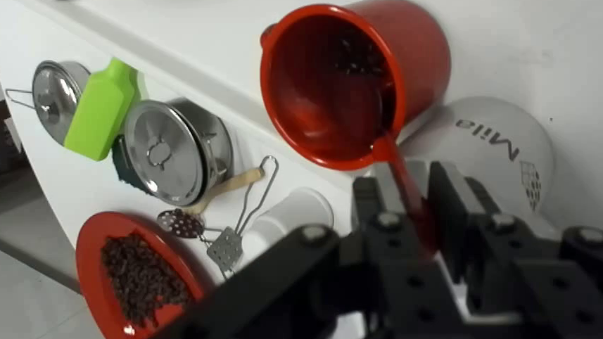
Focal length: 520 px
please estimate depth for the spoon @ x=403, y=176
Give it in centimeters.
15.9 cm

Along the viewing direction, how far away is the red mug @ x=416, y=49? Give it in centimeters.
25.4 cm

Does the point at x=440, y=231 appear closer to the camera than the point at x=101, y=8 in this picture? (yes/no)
yes

